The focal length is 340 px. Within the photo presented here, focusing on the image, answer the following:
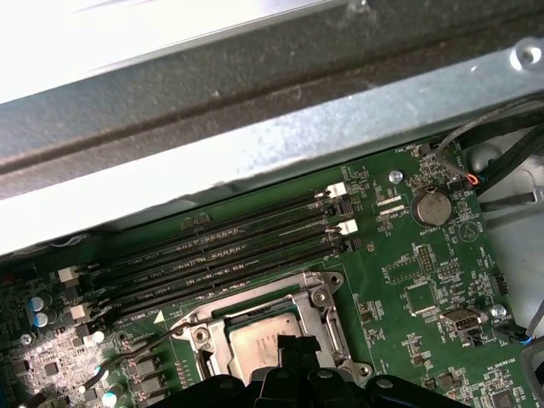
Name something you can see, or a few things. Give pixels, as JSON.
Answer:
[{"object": "thin wire lever", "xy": [135, 353]}]

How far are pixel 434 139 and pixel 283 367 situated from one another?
15.7 centimetres

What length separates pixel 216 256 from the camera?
190mm

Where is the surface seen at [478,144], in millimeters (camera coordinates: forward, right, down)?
(215, 134, -42)

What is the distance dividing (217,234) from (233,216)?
0.014m

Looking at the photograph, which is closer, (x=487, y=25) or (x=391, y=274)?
(x=487, y=25)

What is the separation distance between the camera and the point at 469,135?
0.215 m

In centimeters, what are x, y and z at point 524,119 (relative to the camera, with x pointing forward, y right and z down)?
(21.6, 16.4, -5.8)

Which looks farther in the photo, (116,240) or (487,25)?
(116,240)

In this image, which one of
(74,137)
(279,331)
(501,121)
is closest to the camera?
(74,137)

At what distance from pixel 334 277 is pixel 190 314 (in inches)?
3.34

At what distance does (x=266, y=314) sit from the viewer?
0.188 m

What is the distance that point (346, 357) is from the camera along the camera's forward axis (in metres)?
0.188

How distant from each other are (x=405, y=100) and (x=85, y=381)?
220 millimetres

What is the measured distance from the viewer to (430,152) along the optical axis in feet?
0.650

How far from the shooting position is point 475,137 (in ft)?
0.707

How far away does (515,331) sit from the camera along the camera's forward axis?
0.189 m

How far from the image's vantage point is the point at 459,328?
0.183 meters
